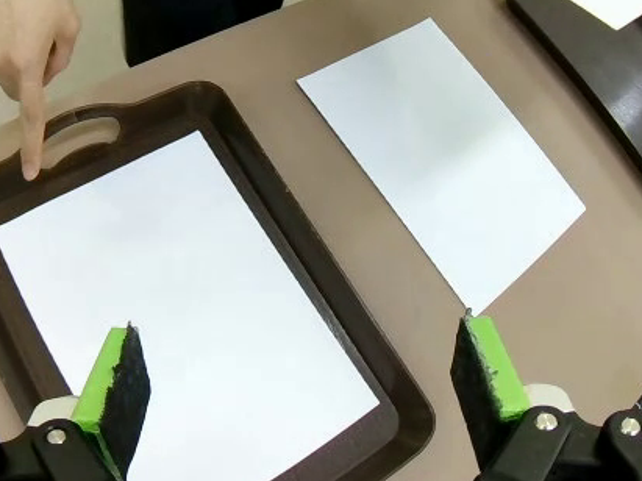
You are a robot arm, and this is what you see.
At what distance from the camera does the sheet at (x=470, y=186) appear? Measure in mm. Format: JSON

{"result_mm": 570}

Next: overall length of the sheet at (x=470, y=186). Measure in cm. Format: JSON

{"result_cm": 29.4}

